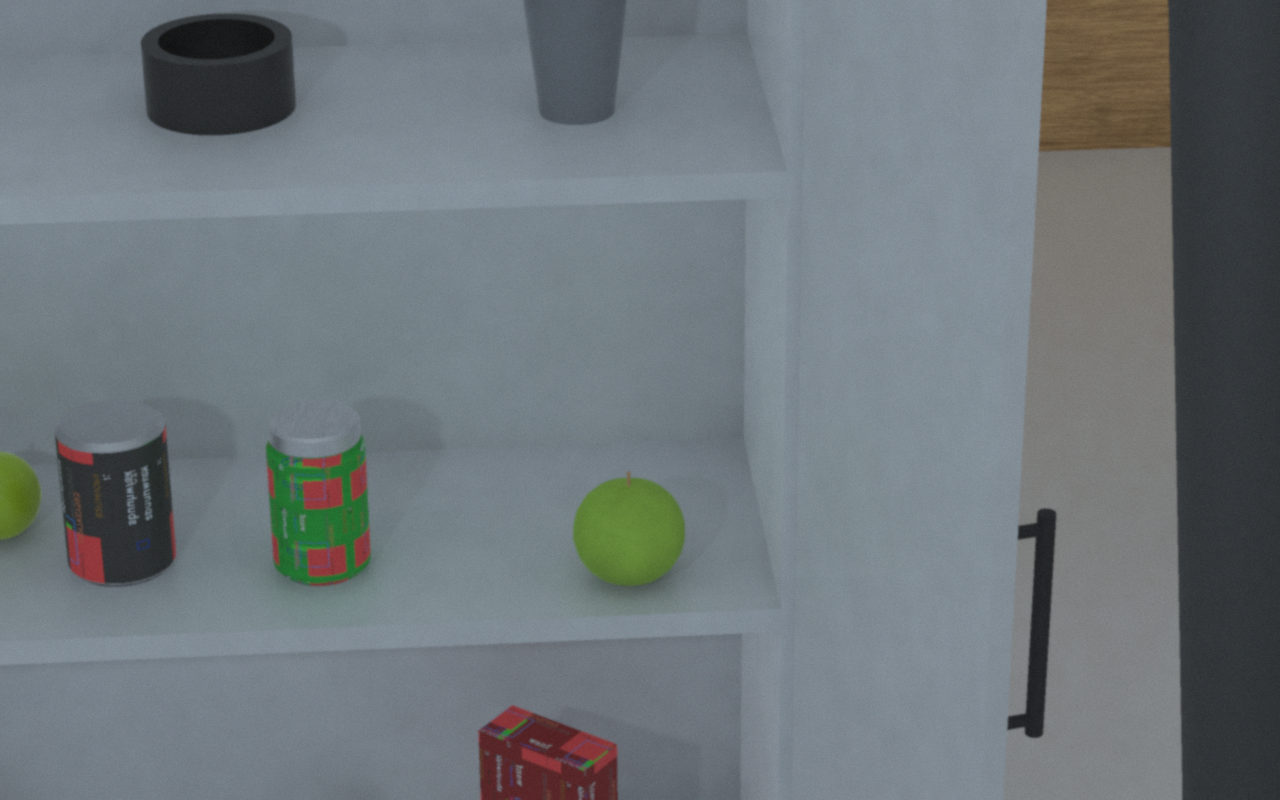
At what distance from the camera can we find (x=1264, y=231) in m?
0.464

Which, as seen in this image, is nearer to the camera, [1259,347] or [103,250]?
[1259,347]

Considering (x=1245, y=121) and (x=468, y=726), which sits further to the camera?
(x=468, y=726)

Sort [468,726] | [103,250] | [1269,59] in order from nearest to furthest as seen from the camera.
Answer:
[1269,59]
[103,250]
[468,726]

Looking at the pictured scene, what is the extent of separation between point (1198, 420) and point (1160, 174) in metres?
3.201

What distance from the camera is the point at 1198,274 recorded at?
0.478 meters

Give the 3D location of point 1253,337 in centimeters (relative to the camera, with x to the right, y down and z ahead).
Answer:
(9.2, -0.9, 47.3)

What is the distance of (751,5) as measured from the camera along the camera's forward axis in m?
2.151

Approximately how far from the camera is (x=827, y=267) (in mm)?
1941

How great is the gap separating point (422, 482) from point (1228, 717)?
5.850 feet

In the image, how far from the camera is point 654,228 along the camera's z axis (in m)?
2.249

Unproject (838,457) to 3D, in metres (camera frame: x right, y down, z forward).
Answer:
(0.125, 0.036, 1.970)

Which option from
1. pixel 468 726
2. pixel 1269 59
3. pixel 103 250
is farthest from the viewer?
pixel 468 726

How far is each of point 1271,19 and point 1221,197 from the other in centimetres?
3.1

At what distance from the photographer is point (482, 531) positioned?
7.234 ft

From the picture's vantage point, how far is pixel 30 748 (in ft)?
7.898

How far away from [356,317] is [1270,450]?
1.811 metres

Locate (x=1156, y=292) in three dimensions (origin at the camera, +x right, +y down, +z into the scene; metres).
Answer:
(0.551, -0.115, 3.348)

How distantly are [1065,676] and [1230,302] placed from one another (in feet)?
7.274

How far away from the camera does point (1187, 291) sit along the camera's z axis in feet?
1.587

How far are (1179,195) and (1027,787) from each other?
2072 mm

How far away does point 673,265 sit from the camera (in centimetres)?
226.3
